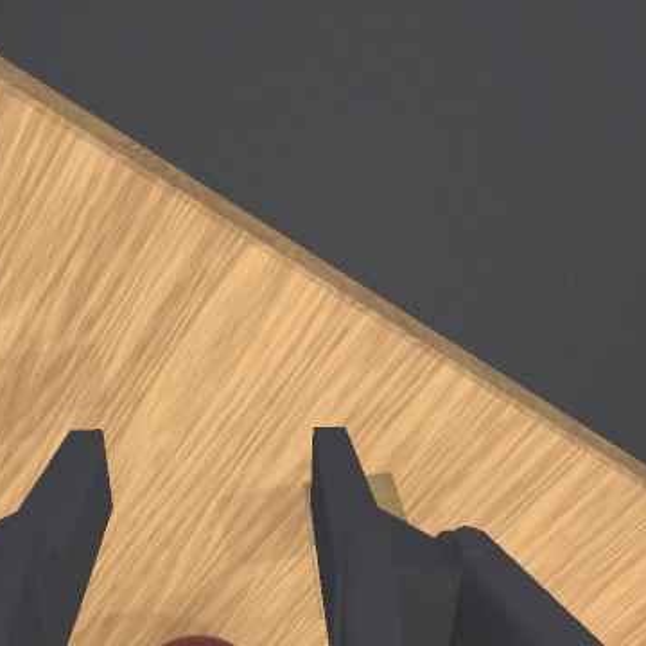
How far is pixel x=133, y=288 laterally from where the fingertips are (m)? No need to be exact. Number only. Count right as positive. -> -0.03
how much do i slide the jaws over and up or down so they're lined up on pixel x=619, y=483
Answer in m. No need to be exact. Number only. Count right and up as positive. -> [0.14, -0.05]
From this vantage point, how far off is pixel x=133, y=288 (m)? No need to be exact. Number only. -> 0.18
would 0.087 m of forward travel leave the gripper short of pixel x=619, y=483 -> No
